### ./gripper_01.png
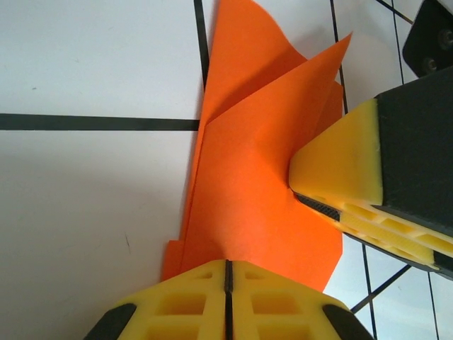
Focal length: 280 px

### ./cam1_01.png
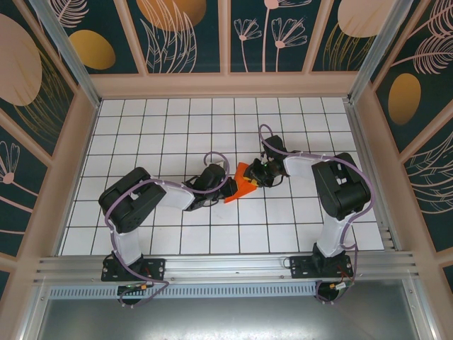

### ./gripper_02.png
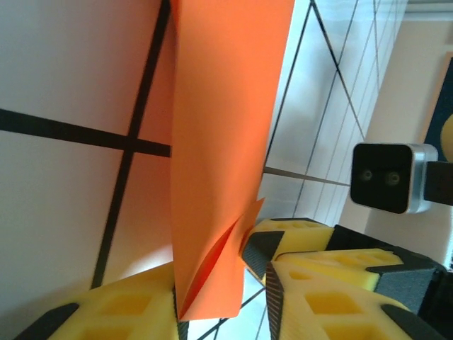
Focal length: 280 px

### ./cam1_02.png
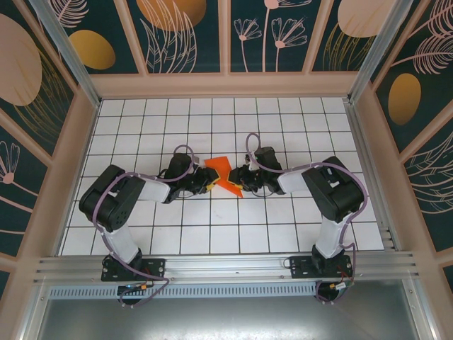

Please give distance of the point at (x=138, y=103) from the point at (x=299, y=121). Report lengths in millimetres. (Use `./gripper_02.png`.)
143 mm

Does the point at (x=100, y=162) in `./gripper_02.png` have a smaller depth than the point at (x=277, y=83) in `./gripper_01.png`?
Yes

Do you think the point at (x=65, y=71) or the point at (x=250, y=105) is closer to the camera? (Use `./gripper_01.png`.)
The point at (x=65, y=71)

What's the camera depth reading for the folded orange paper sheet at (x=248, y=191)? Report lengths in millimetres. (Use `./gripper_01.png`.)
107 mm

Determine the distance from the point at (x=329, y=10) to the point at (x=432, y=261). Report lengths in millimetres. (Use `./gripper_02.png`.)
164 mm

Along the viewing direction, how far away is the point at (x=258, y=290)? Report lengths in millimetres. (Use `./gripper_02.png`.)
226 mm

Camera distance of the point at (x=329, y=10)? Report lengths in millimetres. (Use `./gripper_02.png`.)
187 mm

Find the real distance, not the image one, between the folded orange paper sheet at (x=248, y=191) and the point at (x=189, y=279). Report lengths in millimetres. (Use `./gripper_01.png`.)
42 mm

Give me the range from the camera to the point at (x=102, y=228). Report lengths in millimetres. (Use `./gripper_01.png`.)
77 mm

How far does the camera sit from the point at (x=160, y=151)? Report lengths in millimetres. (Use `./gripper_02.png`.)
90 mm

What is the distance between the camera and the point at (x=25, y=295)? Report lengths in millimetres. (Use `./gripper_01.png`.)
65 mm

